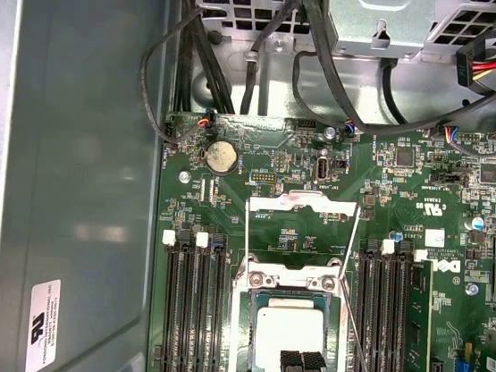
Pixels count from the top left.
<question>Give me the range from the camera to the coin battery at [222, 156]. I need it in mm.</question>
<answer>230 millimetres</answer>
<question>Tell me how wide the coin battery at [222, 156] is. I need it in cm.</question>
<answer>2.2 centimetres</answer>
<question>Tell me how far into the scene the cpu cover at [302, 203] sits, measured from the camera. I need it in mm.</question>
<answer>232 millimetres</answer>
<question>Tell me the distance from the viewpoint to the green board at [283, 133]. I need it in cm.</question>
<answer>23.7 centimetres</answer>
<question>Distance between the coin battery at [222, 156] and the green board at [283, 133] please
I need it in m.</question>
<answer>0.044 metres</answer>
